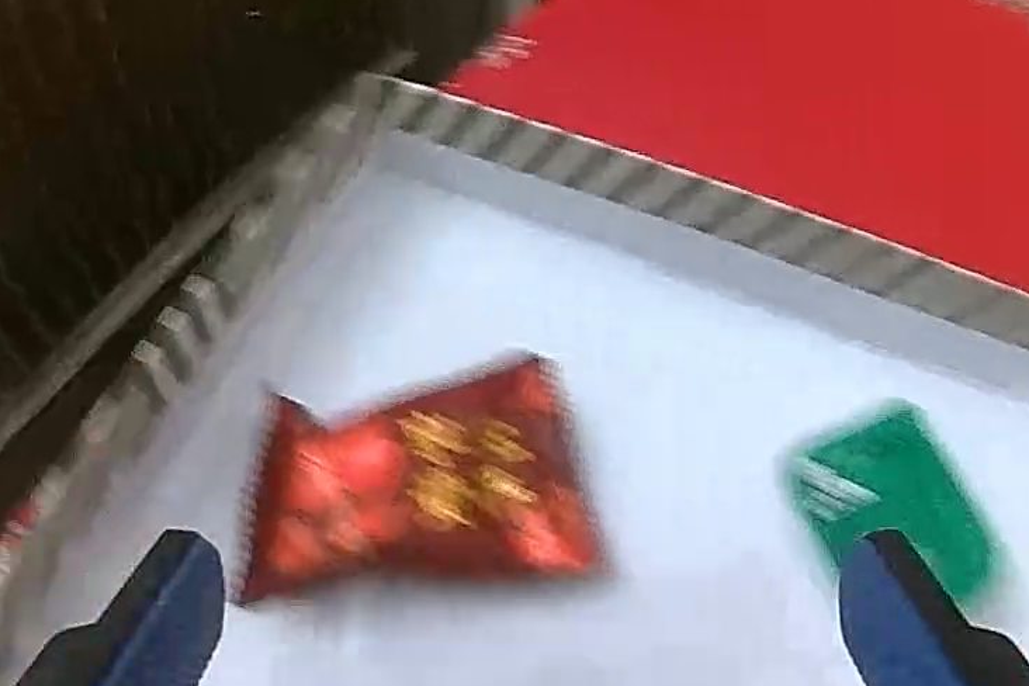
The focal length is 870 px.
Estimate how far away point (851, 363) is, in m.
0.222
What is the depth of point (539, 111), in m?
0.283
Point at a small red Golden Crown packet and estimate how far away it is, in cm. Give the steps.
Location: (456, 478)
Edges: (252, 492), (576, 463)
Apparent span = √((576 − 252)² + (492 − 463)²) = 325 px
Actual span ≈ 7.1 cm
Distance = focal length × actual span / apparent span = 870 × 7.1 / 325 = 19.0 cm
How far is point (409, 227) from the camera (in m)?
0.243
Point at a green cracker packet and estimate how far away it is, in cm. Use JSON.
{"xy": [870, 478], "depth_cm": 18.4}
